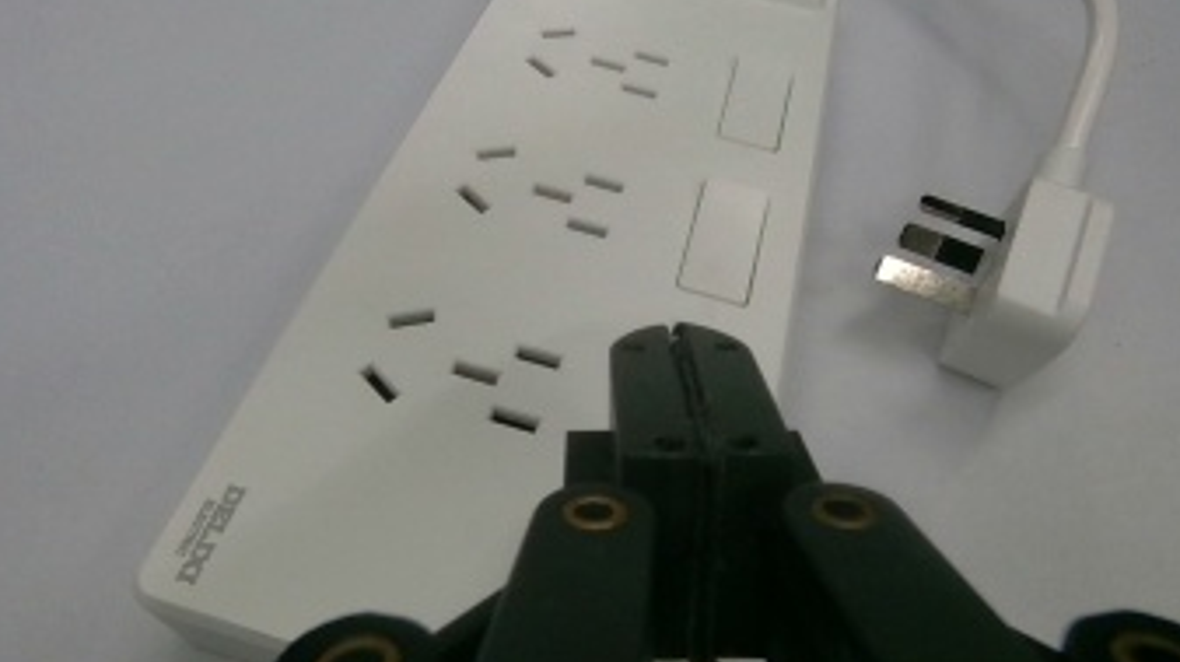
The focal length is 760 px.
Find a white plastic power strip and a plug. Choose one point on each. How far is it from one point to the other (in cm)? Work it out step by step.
White plastic power strip: at (582, 215), depth ≈ 15.0 cm
Plug: at (1010, 271), depth ≈ 14.2 cm
Difference across the image ≈ 8.1 cm
Depth difference = 15.0 − 14.2 = 0.8 cm
Total distance = √(difference across the image² + depth difference²) = √(8.1² + 0.8²) = 8.1 cm
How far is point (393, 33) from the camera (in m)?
0.213
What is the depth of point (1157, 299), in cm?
18.7
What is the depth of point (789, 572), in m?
0.072
